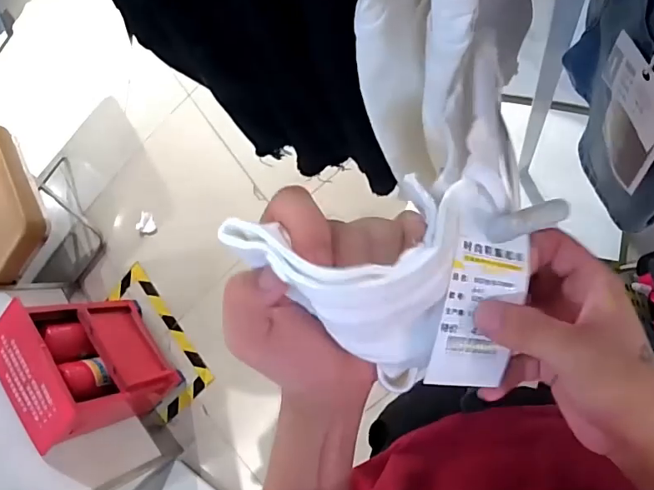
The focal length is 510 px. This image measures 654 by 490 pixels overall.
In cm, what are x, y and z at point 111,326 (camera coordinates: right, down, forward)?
(-67.4, 22.5, 147.8)

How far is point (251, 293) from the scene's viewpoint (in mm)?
219

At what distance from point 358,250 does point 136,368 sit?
4.528 ft

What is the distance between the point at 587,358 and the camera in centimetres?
21.3

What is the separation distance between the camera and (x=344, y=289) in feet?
0.655

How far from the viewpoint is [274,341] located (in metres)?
0.239

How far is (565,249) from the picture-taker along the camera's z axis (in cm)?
24.8

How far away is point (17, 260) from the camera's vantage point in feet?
4.721

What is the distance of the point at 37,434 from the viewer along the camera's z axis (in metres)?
1.127

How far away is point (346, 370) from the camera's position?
0.851 feet

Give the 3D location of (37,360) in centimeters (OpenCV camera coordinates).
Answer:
(-77.5, 26.4, 116.9)

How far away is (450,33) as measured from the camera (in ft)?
0.829

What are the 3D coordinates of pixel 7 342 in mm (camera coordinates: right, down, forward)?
(-890, 219, 1192)
